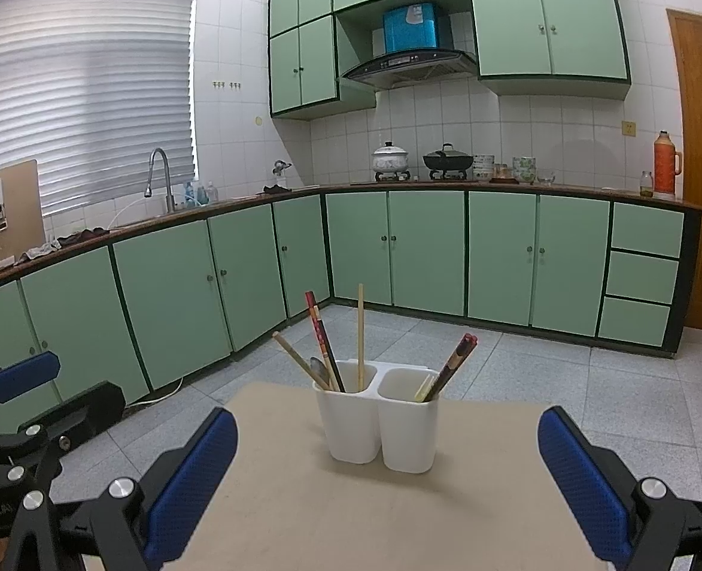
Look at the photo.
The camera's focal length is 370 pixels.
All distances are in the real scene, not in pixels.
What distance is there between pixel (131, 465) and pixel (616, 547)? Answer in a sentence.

Measured point to point, pixel (131, 465) and pixel (616, 547) are 149.9 cm apart.

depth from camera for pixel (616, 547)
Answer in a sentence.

From where the picture was taken, pixel (616, 547) is about 5.3 cm away.

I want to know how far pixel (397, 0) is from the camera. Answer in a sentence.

The range from the camera to pixel (397, 0) is 175.4 cm.

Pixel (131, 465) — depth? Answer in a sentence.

Pixel (131, 465) is at a depth of 108.7 cm.

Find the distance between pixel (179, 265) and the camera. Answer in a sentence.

Looking through the camera, pixel (179, 265) is about 153.9 cm away.

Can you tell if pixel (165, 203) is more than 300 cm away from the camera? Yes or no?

no

